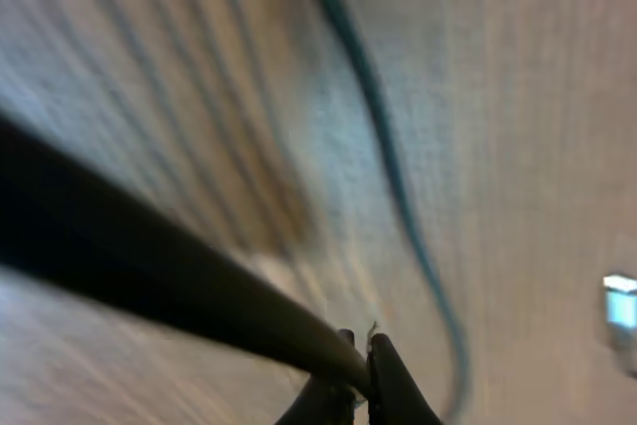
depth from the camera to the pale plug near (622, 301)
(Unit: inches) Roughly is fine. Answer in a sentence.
From the viewpoint of this photo, the pale plug near (622, 301) is 9 in away.
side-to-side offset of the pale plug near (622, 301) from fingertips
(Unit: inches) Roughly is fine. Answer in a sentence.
Lining my fingers up with the pale plug near (622, 301) takes a sideways move of 6 in to the right.
